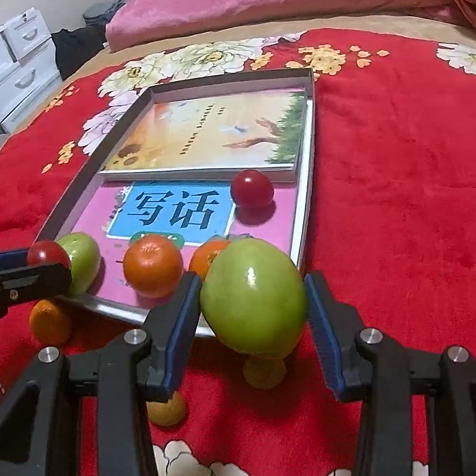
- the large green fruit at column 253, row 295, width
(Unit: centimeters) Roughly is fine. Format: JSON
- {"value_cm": 4}
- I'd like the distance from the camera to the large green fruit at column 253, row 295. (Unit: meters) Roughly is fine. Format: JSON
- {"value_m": 0.10}
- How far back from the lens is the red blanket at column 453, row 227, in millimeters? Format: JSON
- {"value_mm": 180}
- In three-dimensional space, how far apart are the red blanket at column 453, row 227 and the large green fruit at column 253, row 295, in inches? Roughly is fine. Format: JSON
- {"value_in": 6}
